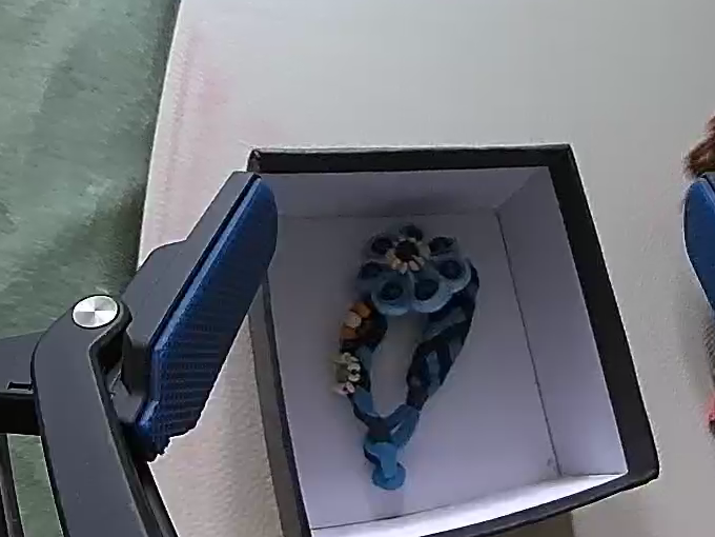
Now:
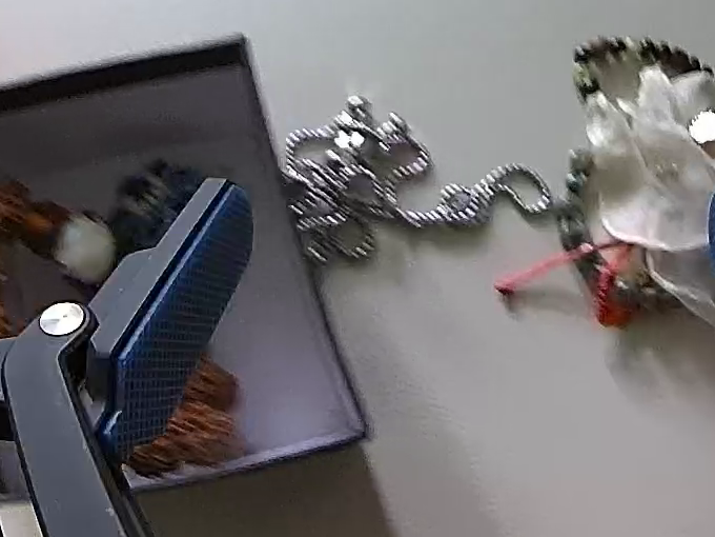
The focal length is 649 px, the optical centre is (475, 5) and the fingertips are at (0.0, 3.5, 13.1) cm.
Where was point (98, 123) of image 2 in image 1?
[380, 192]
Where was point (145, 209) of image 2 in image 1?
[409, 268]
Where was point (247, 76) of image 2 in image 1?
[552, 176]
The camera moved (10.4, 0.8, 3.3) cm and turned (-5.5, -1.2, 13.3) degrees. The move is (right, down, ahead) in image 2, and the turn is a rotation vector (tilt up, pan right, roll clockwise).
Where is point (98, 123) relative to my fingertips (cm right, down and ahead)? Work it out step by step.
Same point in image 1: (380, 192)
Lens distortion: too large to triangulate
Depth ≈ 16.9 cm
Right of the camera ≈ -11.3 cm
Down from the camera ≈ 3.5 cm
Offset = (right, down, depth) - fingertips = (-11.3, 3.5, 16.9) - (0.0, 3.5, 13.1) = (-11.3, 0.0, 3.8) cm
Between the fingers? no
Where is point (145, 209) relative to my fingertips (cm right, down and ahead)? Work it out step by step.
Same point in image 1: (409, 268)
Lens distortion: too large to triangulate
Depth ≈ 17.4 cm
Right of the camera ≈ -10.2 cm
Down from the camera ≈ 6.2 cm
Offset = (right, down, depth) - fingertips = (-10.2, 6.2, 17.4) - (0.0, 3.5, 13.1) = (-10.2, 2.7, 4.3) cm
Between the fingers? no
